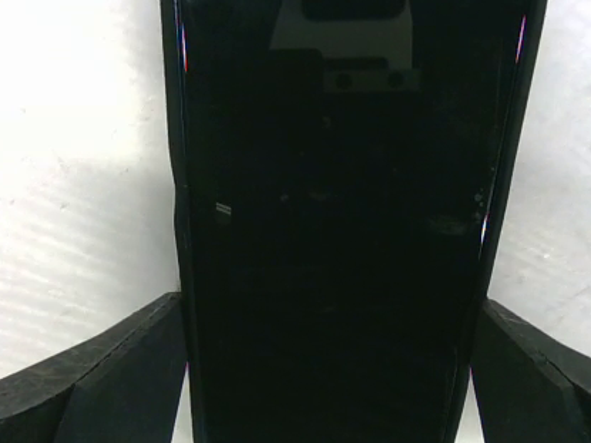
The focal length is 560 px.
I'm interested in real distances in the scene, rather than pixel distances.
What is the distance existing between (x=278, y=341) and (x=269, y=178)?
43mm

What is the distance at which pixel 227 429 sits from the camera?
153 millimetres

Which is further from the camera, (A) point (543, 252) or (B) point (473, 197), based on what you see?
(A) point (543, 252)

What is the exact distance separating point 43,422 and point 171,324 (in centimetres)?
5.8

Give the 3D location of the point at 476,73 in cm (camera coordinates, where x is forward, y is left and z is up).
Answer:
(11.3, -3.7, 3.0)

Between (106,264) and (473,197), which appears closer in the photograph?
(473,197)

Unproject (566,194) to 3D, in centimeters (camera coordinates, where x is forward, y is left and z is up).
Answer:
(14.1, -7.1, 0.7)

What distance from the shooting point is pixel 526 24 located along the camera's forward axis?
10.9 centimetres

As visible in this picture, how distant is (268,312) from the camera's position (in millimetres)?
137

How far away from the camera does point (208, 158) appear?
12.2cm

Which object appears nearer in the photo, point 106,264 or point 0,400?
point 0,400

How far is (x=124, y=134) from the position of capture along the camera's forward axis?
136 millimetres

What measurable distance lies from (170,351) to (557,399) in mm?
84

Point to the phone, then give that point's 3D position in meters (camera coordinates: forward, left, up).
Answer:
[331, 185], at (0.124, -0.008, 0.008)

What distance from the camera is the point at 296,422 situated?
15.1 centimetres

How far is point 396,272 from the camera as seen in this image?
0.132 m

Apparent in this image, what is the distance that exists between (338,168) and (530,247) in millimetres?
63

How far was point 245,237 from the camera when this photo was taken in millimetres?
130
